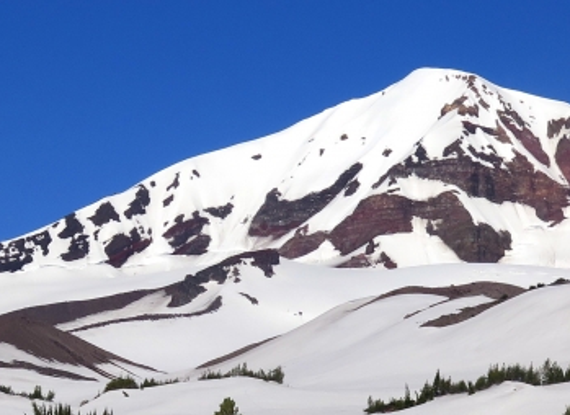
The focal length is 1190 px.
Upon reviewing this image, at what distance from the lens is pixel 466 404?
53671 mm

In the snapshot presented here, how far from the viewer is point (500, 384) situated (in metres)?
56.9

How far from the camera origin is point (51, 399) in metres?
66.6

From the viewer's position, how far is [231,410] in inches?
1417

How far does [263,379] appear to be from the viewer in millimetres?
72725

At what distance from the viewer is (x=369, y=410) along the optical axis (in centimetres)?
5893
